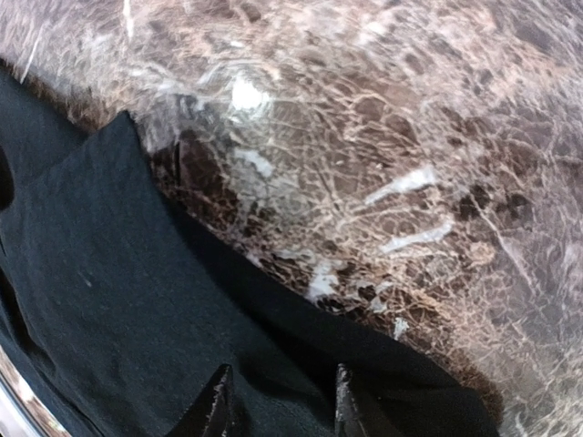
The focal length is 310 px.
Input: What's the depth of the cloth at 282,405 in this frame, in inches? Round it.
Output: 4
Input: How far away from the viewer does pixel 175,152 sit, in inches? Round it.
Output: 4
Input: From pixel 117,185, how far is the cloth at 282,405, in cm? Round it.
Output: 9
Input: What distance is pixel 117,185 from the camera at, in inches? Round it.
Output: 4
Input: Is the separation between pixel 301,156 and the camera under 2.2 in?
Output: no
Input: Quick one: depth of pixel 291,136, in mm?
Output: 98
